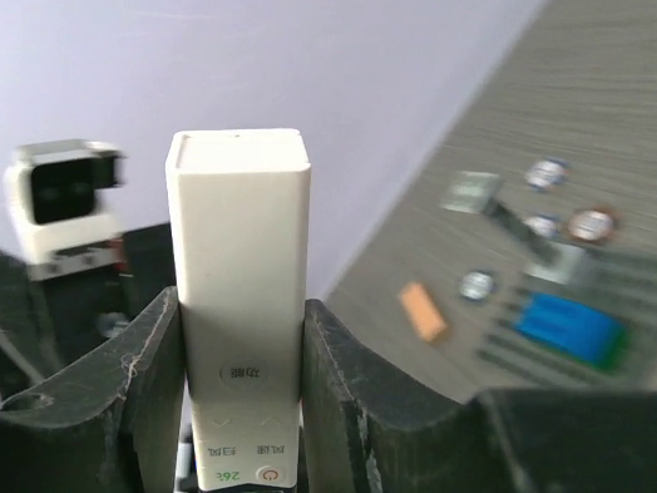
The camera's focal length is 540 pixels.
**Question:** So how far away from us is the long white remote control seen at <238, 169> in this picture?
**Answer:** About 10.5 centimetres

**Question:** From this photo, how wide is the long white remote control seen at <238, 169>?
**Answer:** About 2.7 centimetres

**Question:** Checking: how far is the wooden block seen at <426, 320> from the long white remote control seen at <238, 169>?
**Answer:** About 47.4 centimetres

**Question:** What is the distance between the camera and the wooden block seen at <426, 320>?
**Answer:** About 53.7 centimetres

